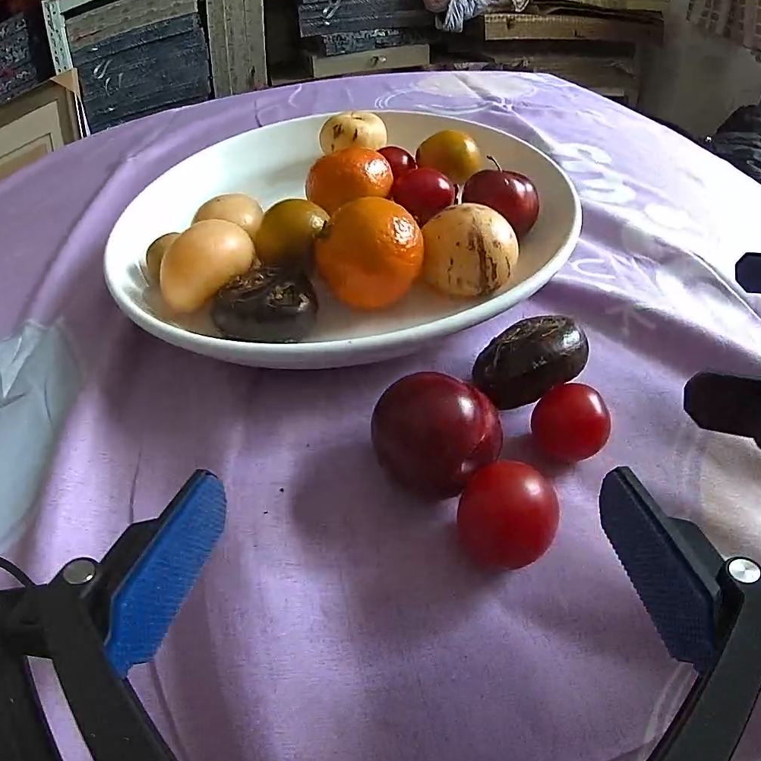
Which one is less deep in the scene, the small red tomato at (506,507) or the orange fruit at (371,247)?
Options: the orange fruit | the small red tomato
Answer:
the small red tomato
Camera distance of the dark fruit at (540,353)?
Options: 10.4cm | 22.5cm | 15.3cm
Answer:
15.3cm
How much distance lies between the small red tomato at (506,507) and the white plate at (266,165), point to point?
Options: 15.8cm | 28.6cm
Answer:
28.6cm
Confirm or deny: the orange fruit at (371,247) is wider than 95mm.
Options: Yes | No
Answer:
No
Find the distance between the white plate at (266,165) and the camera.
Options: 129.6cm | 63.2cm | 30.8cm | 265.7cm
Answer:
30.8cm
